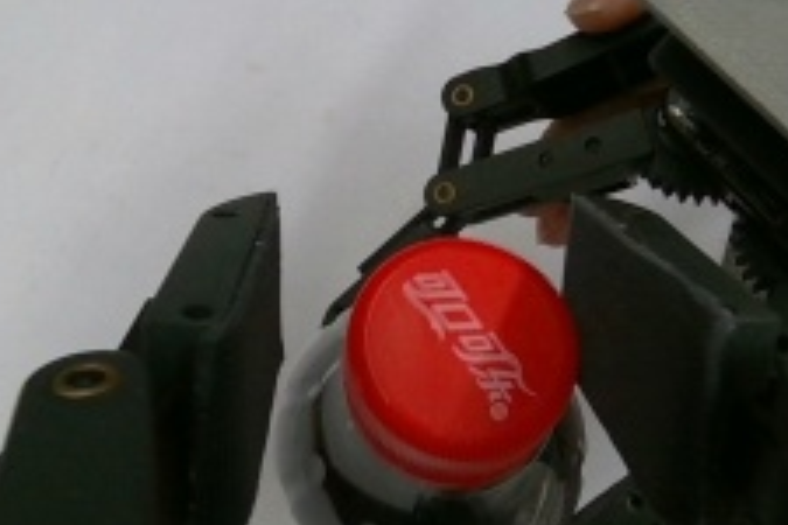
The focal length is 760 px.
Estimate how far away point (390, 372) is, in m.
0.091
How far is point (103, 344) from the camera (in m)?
0.284
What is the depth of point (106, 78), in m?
0.333
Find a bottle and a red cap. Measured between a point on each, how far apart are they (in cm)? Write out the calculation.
Bottle: pixel (429, 418), depth ≈ 8.9 cm
Red cap: pixel (460, 337), depth ≈ 9.3 cm
Offset across the image ≈ 1.0 cm
Depth offset = 9.3 - 8.9 = 0.4 cm
Total distance = sqrt(offset across the image^2 + depth offset^2) = sqrt(1.0^2 + 0.4^2) = 1.1 cm
